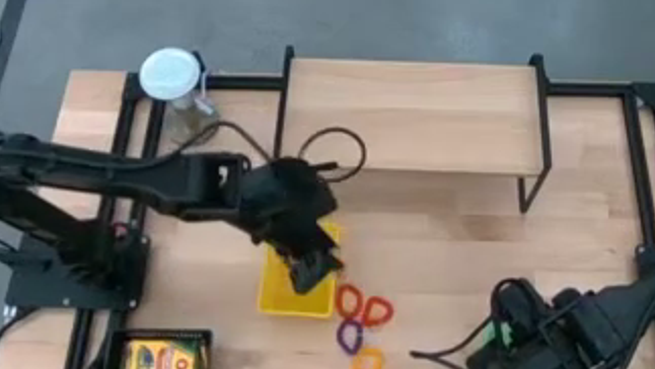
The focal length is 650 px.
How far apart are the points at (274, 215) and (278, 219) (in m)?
0.008
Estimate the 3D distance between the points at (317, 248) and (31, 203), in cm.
36.1
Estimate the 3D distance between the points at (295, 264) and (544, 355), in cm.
32.2
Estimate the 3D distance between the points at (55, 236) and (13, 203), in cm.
8.4
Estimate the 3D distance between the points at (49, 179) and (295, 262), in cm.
29.7
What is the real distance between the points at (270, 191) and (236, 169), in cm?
6.0
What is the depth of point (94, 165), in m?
0.71
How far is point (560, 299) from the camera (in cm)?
86.4
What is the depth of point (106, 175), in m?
0.71
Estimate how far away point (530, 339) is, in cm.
80.3
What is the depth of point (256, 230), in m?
0.81
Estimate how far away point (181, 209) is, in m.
0.74
